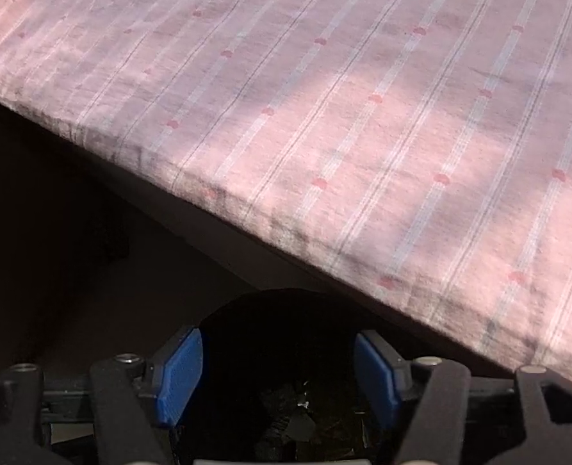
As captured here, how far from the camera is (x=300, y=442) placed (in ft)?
1.724

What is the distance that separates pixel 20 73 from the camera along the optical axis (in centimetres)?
30.8

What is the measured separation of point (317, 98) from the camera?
21.9 centimetres

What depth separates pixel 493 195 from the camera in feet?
0.582

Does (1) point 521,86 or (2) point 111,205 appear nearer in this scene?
(1) point 521,86

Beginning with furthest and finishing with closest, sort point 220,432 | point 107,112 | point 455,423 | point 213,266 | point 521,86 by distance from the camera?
point 213,266 > point 220,432 > point 107,112 > point 521,86 > point 455,423

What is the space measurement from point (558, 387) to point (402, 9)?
0.690 feet

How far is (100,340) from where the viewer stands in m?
0.942

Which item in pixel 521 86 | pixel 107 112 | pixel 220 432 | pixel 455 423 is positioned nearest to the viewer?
pixel 455 423

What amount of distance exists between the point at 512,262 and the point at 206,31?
0.208 meters

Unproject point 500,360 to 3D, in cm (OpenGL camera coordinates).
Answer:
(7.7, -4.6, -15.5)

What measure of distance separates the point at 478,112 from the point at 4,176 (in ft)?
2.480

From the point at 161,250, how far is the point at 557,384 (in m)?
0.954

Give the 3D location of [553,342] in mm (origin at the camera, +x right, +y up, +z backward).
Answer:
(96, -40, -149)

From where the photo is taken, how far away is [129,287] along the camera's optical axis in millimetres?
969

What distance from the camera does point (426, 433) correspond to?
0.067 m

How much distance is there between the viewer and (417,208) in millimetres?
184

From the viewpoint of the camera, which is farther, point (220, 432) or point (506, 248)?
point (220, 432)

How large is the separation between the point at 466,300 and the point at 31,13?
40.3cm

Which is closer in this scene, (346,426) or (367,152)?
(367,152)

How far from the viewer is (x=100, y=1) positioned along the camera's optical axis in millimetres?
313

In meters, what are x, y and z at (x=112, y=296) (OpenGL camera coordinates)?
(-0.372, -0.139, -0.972)

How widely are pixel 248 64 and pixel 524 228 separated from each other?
0.159m
